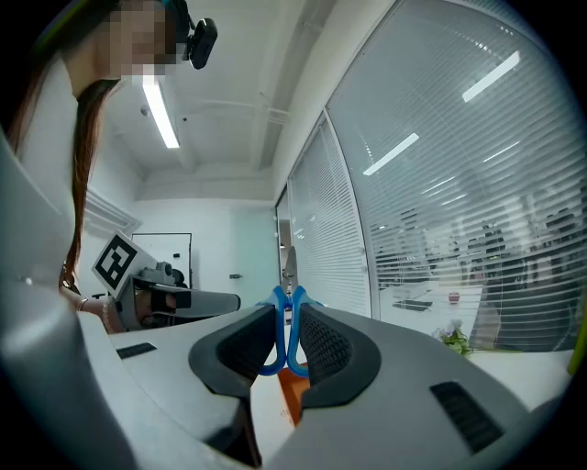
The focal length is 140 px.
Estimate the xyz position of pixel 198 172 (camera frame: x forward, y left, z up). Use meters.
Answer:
(2.440, 1.966, 1.302)

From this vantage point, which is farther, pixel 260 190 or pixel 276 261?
pixel 260 190

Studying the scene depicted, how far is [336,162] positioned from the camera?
886 millimetres

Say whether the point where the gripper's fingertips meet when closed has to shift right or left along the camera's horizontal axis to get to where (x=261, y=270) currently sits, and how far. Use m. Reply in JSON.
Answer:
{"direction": "left", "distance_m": 0.526}

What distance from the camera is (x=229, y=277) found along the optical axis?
2162 millimetres

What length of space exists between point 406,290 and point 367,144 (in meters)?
0.72

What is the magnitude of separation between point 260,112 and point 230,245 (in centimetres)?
217.1

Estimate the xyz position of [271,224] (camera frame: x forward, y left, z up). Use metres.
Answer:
(2.562, 0.386, 0.184)

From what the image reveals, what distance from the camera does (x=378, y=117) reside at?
0.51 m

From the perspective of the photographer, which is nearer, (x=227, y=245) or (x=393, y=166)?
(x=393, y=166)

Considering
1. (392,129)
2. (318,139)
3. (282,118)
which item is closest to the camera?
(392,129)

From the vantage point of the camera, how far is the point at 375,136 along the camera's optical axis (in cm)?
55.1

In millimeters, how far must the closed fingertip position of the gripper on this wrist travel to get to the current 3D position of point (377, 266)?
637

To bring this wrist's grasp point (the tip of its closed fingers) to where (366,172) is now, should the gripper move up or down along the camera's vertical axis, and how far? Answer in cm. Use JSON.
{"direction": "up", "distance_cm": 37.7}

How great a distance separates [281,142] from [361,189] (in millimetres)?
2093

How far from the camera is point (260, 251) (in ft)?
7.85

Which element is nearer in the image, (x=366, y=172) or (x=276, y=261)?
(x=366, y=172)

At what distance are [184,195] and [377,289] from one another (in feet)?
10.51

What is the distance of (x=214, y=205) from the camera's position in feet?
7.78

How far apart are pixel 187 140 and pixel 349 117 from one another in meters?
2.66

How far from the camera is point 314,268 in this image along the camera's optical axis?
1190 mm

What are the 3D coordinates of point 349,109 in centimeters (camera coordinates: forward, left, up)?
(68.7, -37.4, 81.3)

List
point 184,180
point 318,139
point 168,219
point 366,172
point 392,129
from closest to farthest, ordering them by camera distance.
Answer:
point 392,129, point 366,172, point 318,139, point 168,219, point 184,180

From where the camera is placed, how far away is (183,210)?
7.233ft

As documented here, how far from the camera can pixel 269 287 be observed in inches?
90.63

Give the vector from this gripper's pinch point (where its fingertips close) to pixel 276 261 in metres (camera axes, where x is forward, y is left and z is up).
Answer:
(2.330, 0.280, -0.426)

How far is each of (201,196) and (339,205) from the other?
2.60 m
